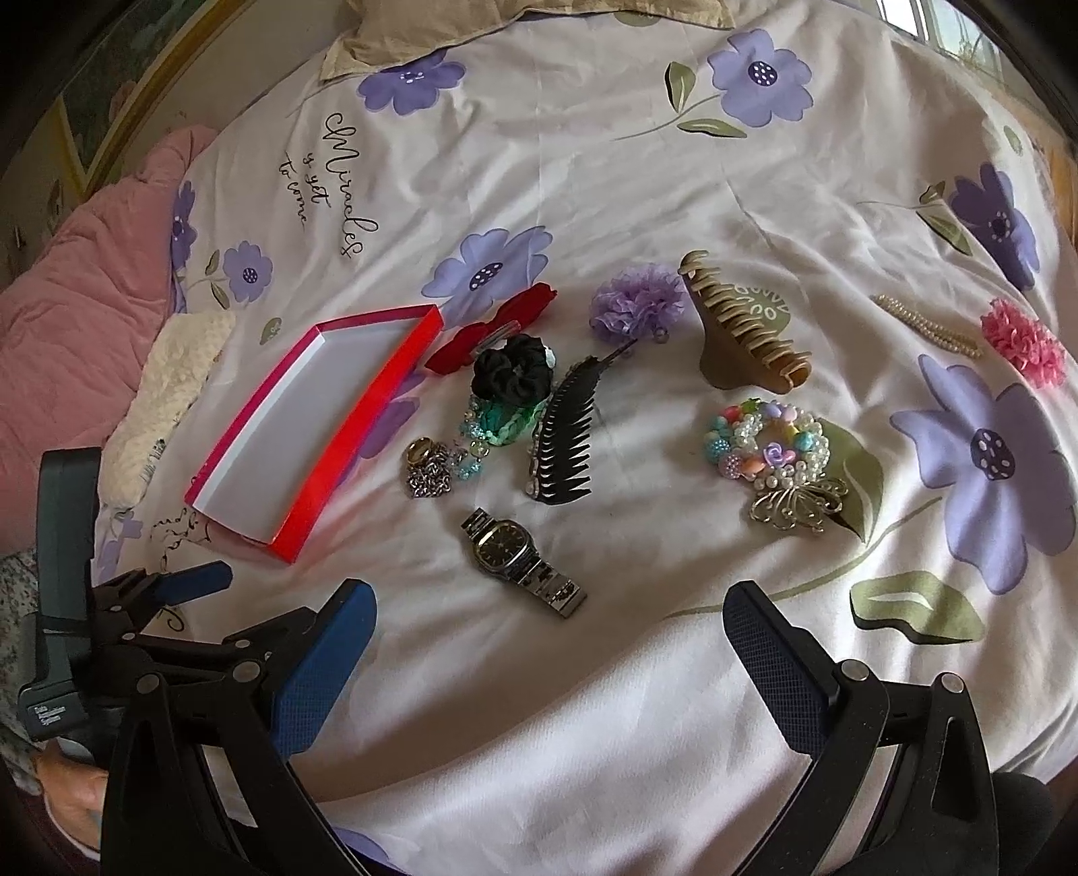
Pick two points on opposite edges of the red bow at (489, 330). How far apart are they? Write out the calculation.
Physical size ≈ 13.0 cm
Edges: (428, 369), (554, 290)
Size in pixels = √((554 − 428)² + (369 − 290)²) = 149 px
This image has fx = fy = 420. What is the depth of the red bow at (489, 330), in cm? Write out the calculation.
Distance = focal length × physical size ÷ size in pixels = 420 × 13.0 ÷ 149 = 36.6 cm
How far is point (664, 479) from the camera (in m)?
0.211
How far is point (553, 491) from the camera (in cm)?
22.7
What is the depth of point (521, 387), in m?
0.261
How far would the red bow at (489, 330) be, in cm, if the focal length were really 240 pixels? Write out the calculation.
Distance = focal length × physical size ÷ size in pixels = 240 × 13.0 ÷ 149 = 20.9 cm
